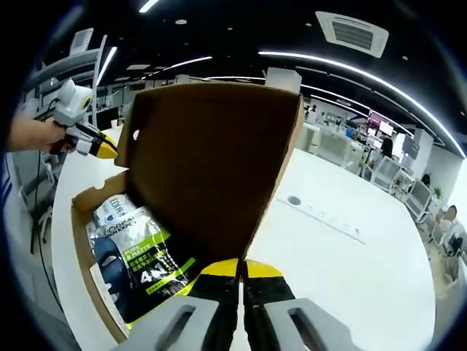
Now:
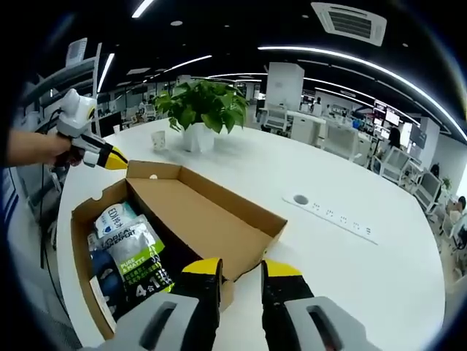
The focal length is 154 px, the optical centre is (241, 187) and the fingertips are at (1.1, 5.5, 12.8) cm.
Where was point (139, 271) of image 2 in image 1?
[143, 258]
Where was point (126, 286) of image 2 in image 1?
[130, 272]
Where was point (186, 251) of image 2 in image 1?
[192, 239]
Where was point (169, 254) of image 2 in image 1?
[175, 242]
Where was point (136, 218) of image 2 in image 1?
[140, 208]
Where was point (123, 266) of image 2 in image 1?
[127, 253]
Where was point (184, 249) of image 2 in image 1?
[190, 237]
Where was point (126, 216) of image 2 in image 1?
[129, 206]
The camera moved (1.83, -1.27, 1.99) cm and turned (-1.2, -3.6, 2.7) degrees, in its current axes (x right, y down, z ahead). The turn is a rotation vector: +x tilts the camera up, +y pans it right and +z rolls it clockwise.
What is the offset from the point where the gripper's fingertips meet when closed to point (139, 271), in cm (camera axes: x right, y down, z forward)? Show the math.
Same point in image 1: (143, 258)
Lens distortion: too large to triangulate
Estimated depth ≈ 13.5 cm
Right of the camera ≈ -12.3 cm
Down from the camera ≈ 10.1 cm
From the fingertips = (right, down, depth) − fingertips = (-12.3, 10.1, 13.5) − (1.1, 5.5, 12.8) = (-13.4, 4.6, 0.7) cm
Is that point where the fingertips would close? no
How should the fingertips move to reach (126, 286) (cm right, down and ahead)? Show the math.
Same point in image 1: (130, 272)
Lens distortion: too large to triangulate
Estimated depth ≈ 11.3 cm
Right of the camera ≈ -13.3 cm
Down from the camera ≈ 11.4 cm
From the fingertips = (right, down, depth) − fingertips = (-13.3, 11.4, 11.3) − (1.1, 5.5, 12.8) = (-14.4, 5.9, -1.5) cm
Is that point where the fingertips would close? no
